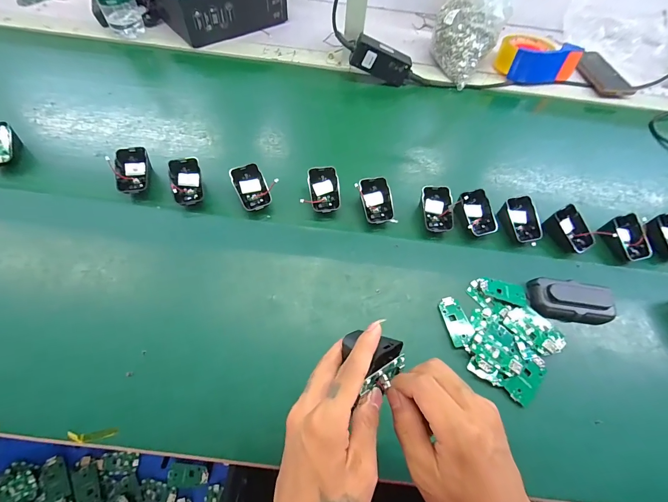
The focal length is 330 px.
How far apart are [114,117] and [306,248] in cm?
43.6

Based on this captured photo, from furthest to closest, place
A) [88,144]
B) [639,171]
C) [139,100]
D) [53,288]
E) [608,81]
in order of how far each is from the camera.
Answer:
[608,81], [639,171], [139,100], [88,144], [53,288]

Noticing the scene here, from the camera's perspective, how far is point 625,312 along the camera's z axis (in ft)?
1.493

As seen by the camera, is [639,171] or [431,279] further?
[639,171]

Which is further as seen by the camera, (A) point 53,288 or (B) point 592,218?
(B) point 592,218

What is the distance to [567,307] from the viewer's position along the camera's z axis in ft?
1.399

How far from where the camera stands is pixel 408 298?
1.440 feet

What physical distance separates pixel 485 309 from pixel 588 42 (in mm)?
784

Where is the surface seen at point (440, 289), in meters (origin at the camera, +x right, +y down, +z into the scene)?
(0.145, 0.053, 0.446)

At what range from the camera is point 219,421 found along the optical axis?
1.166ft

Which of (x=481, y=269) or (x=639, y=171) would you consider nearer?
(x=481, y=269)

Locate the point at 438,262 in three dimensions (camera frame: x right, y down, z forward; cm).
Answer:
(15.1, 1.6, 47.3)

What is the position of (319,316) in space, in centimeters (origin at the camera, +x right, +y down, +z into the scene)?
(-1.9, 8.5, 42.4)

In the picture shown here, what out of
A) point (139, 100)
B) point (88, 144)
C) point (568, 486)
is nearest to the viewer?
point (568, 486)

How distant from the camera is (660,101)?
0.728 m

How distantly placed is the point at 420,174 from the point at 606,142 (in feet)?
1.295

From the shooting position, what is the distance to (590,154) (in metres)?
0.738

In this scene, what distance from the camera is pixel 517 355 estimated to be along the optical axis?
404 mm

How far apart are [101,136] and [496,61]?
787mm

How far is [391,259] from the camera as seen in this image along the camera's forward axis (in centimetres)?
46.4

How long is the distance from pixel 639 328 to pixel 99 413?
68.1 centimetres

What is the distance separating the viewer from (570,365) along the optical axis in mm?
414

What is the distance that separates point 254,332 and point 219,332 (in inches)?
1.64
